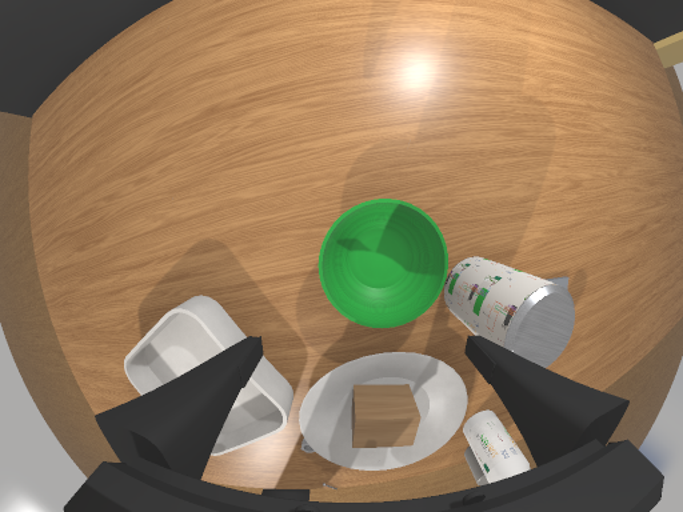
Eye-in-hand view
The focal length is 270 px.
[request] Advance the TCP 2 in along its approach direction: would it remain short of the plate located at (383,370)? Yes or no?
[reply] Yes
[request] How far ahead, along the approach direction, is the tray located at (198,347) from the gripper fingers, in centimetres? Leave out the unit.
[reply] 12.4
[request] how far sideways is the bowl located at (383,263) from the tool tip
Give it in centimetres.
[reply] 2.4 to the right
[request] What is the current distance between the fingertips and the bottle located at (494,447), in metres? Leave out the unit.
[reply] 0.258
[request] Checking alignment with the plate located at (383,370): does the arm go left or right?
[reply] right
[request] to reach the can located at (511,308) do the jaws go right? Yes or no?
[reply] Yes
